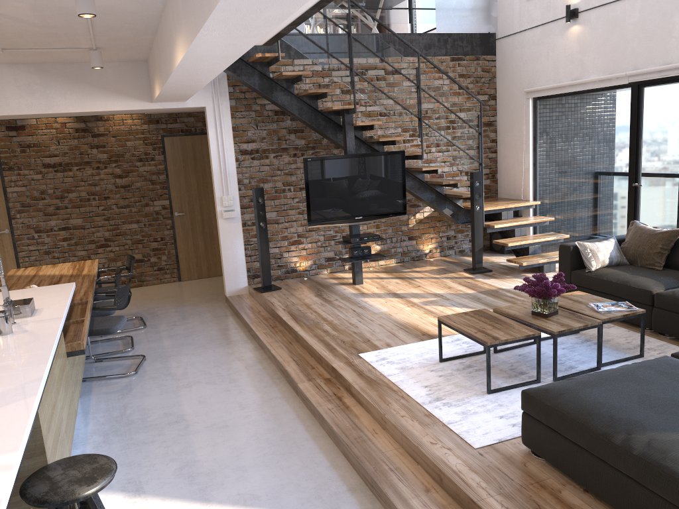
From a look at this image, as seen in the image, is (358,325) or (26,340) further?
(358,325)

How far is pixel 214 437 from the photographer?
388 centimetres

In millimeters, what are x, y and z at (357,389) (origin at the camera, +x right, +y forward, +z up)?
(119, 3990, -854)

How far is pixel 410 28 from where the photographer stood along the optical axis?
10102mm

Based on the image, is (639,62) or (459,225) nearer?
(639,62)

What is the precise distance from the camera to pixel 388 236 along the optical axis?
7.83m

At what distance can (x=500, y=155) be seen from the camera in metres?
8.14

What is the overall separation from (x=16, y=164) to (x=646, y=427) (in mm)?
7863

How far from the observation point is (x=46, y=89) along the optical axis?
20.2ft

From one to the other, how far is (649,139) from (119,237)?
6732mm

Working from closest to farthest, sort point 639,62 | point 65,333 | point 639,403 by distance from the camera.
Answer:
point 639,403, point 65,333, point 639,62

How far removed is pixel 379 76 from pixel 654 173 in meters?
3.01

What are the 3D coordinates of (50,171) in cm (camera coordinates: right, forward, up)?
(-387, 786, 123)

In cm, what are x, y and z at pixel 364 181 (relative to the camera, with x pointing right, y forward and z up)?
(28, 656, 92)

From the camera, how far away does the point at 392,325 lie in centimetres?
532

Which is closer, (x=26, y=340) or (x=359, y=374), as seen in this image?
(x=26, y=340)

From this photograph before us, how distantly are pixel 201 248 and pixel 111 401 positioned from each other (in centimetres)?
436

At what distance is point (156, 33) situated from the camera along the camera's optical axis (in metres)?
4.96

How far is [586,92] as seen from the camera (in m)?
6.61

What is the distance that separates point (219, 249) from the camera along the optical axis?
8.82 metres

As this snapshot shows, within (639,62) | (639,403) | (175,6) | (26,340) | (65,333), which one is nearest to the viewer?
(639,403)

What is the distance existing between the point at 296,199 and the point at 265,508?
15.5 feet

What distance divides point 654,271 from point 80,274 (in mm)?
5333
